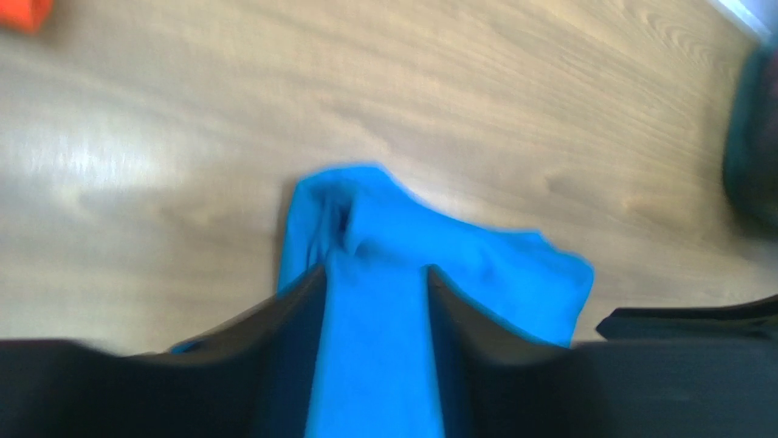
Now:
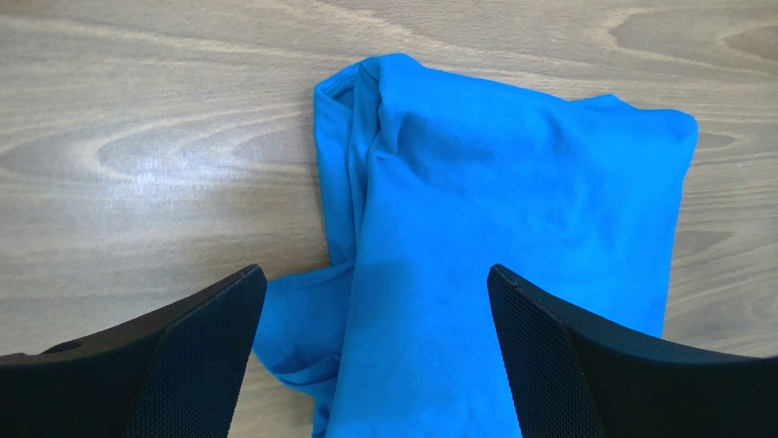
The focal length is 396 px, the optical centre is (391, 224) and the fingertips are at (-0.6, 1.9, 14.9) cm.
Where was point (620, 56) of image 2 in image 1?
[550, 199]
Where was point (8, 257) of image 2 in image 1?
out of view
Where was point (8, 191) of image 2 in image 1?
out of view
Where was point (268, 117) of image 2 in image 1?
[248, 195]
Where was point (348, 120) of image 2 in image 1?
[318, 219]
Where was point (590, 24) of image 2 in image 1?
[532, 169]
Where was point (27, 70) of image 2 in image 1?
[35, 113]
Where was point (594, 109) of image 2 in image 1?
[519, 245]
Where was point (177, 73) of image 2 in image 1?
[178, 142]
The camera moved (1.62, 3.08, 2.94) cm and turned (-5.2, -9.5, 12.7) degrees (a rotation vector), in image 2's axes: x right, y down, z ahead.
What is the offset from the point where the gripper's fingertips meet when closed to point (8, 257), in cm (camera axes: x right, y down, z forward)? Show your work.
Match in image 1: out of view, so can't triangulate
Depth ≈ 16.8 cm
Right of the camera ≈ -16.4 cm
Down from the camera ≈ 1.4 cm
Offset = (right, down, depth) − fingertips = (-16.4, 1.4, 16.8) − (-0.6, 1.9, 14.9) = (-15.8, -0.5, 1.9) cm
Would closing now pinch that exact spot? no
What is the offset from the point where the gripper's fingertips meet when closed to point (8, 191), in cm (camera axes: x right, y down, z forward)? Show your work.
Match in image 1: out of view, so can't triangulate
Depth ≈ 16.6 cm
Right of the camera = (x − centre x) × depth / focal length = (8 − 391) × 16.6 / 396 = -16.1 cm
Down from the camera = (y − centre y) × depth / focal length = (191 − 224) × 16.6 / 396 = -1.4 cm
Offset = (right, down, depth) − fingertips = (-16.1, -1.4, 16.6) − (-0.6, 1.9, 14.9) = (-15.5, -3.3, 1.7) cm
Would closing now pinch that exact spot? no
